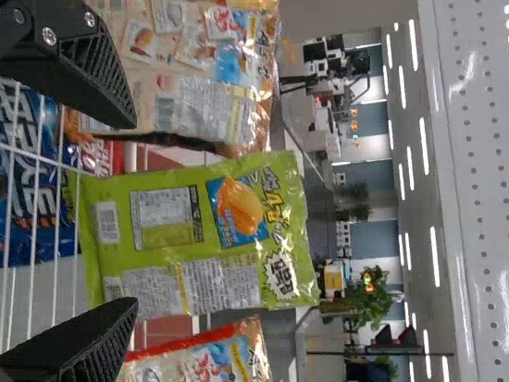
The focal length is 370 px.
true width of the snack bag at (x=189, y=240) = 142 millimeters
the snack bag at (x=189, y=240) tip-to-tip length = 222 millimeters
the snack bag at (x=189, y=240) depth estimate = 351 millimeters
